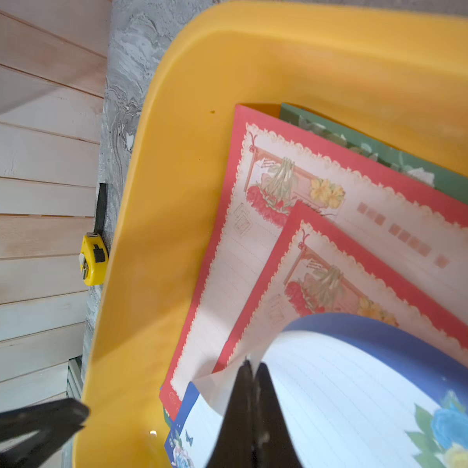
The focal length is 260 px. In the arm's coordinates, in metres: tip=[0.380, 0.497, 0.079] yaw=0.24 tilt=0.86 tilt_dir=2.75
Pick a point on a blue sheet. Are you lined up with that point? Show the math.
Blue sheet: pixel (340, 396)
Spot straight below the gripper: (327, 337)
Error right in the image ≈ 0.009 m
Error up in the image ≈ -0.023 m
Image right, in the arm's axes = (cos(yaw), sin(yaw)) = (cos(0.24), sin(0.24)) = (0.971, 0.238)
Image up, in the arm's axes = (-sin(yaw), cos(yaw)) = (-0.238, 0.971)
Move = error right × image right + error up × image up = 0.009 × (0.971, 0.238) + (-0.023) × (-0.238, 0.971) = (0.014, -0.020) m
Target = tip + move = (0.380, 0.497) + (0.014, -0.020) = (0.394, 0.477) m
Length of the move = √(0.014² + (-0.020)²) = 0.024 m
Lined up (within 0.02 m)? 0.024 ≥ 0.02, so no
